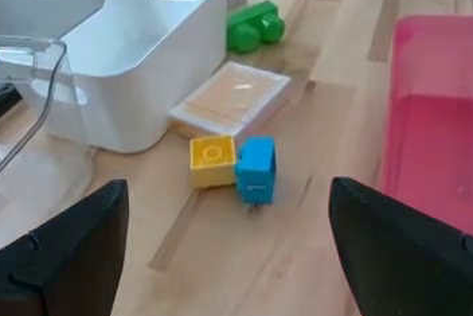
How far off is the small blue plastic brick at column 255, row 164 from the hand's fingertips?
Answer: 17.5 cm.
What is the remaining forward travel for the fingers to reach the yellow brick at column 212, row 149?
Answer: 19.0 cm.
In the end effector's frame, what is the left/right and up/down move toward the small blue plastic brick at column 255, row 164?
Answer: Right by 3.0 cm, down by 6.8 cm.
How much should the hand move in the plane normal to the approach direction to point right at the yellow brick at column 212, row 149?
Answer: Right by 0.4 cm, down by 7.1 cm.
